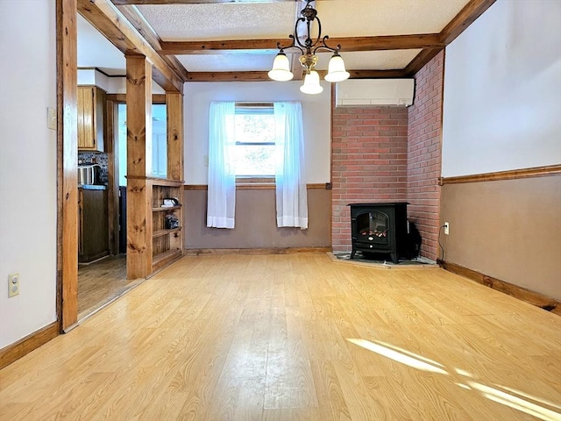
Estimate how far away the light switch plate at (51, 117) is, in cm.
187.2
